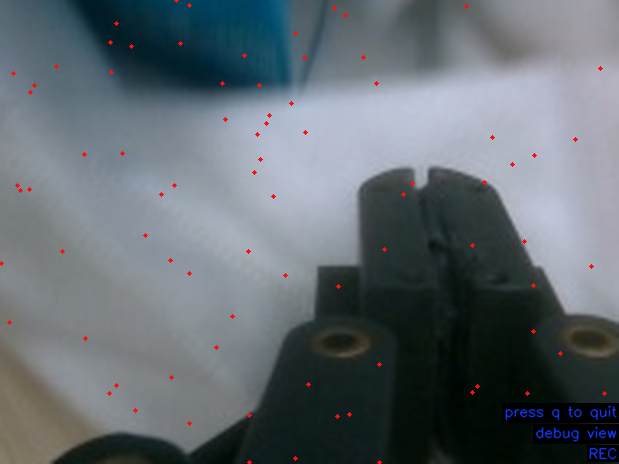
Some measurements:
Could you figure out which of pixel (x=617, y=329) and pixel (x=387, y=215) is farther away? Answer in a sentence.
Pixel (x=387, y=215) is deeper.

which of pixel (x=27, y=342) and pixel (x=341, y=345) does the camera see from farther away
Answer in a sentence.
Pixel (x=27, y=342) sits farther back.

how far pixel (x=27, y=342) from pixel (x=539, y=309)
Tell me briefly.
Around 3.6 inches.

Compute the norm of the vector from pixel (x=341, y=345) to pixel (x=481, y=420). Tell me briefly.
Estimated: 0.7 inches.

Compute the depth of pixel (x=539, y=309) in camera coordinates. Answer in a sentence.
The camera is 3.0 inches from pixel (x=539, y=309).

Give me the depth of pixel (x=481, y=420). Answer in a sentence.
The depth is 3.1 inches.

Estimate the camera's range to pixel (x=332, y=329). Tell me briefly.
Looks like 2.9 inches.

